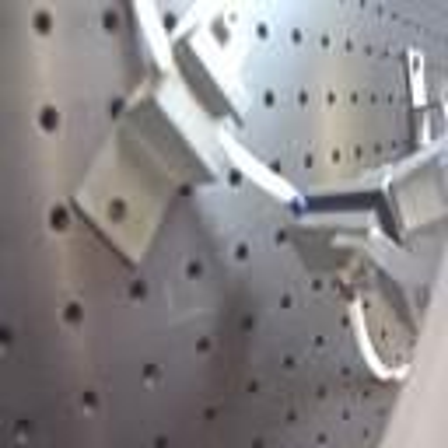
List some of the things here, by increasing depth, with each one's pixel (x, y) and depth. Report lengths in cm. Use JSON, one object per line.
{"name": "metal angle bracket", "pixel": [201, 57], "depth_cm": 11.5}
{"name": "metal angle bracket", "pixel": [166, 141], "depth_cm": 12.0}
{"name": "white cable", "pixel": [152, 29], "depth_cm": 12.4}
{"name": "metal angle bracket", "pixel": [414, 61], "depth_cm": 27.2}

